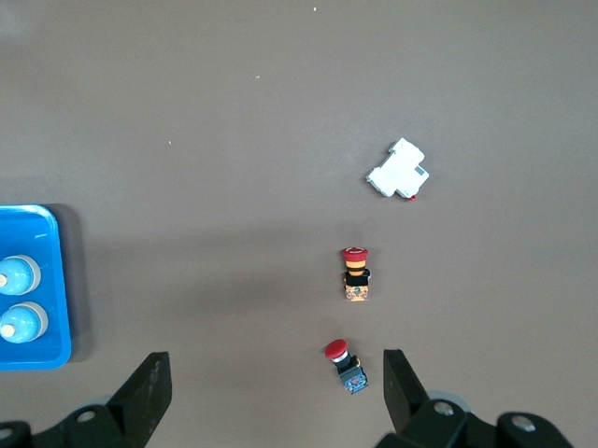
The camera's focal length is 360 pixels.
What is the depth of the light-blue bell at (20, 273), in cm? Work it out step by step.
Actual span ≈ 6.1 cm
Edges: (20, 255), (20, 294)
Span in pixels = 294 − 255 = 39 px
Depth = focal length × actual span / span in pixels = 360 × 6.1 / 39 = 56.3 cm
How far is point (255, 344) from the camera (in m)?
0.587
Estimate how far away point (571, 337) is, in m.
0.564
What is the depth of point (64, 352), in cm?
56.8
